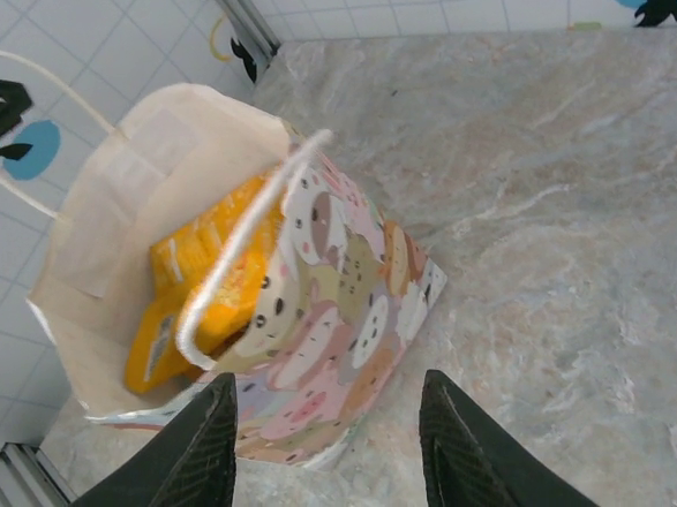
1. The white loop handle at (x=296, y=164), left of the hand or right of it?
My answer: left.
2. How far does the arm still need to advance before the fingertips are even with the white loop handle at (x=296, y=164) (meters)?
Still 0.135 m.
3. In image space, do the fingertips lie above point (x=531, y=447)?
Yes.
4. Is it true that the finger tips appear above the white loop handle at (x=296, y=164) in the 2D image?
No.
